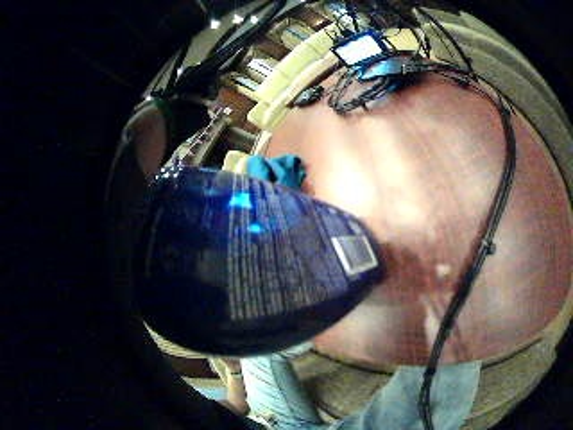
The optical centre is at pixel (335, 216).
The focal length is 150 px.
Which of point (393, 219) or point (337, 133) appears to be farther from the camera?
point (337, 133)

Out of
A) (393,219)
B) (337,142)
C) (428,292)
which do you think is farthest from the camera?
(337,142)

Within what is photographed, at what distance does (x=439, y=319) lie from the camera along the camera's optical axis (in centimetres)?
7.7

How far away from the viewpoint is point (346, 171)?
0.587 feet

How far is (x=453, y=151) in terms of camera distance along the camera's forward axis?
9.9 centimetres

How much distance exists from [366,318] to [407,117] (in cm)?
22.8

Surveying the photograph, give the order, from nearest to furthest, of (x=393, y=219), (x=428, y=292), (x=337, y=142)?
(x=428, y=292) < (x=393, y=219) < (x=337, y=142)

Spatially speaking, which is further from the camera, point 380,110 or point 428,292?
point 380,110

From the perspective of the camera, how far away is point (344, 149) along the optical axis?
0.193 m

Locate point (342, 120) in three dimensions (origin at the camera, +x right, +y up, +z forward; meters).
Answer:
(0.012, 0.164, 0.216)

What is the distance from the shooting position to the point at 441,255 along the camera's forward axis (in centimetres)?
9.4

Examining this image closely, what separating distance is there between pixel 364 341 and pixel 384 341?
0.072 ft

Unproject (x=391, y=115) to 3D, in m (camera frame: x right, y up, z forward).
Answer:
(0.072, 0.133, 0.154)

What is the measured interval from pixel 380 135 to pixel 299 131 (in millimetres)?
233

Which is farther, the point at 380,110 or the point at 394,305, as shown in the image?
the point at 380,110

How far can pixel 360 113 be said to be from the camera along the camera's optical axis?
0.629ft

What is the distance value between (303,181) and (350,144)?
0.096 m

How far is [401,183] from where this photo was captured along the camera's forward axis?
0.130 metres

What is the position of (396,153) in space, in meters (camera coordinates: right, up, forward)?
(0.065, 0.068, 0.140)

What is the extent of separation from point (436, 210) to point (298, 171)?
21.8 centimetres

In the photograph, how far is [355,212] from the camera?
15.7 cm

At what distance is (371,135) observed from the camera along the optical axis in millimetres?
167

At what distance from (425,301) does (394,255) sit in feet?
0.162
